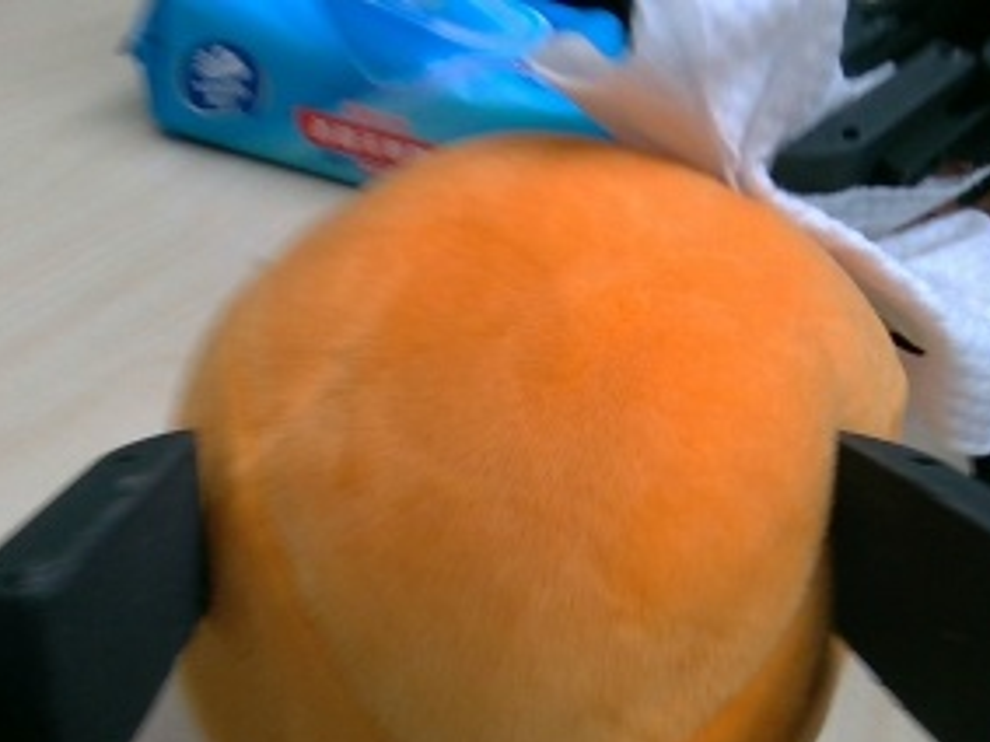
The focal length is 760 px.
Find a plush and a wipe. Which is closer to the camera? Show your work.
Plush: at (529, 383), depth ≈ 8.1 cm
Wipe: at (725, 82), depth ≈ 11.0 cm
Compare the depths: 8.1 < 11.0
Closer to the camera: plush
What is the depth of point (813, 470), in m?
0.09
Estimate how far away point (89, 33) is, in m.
0.38
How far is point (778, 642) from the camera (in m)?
0.08
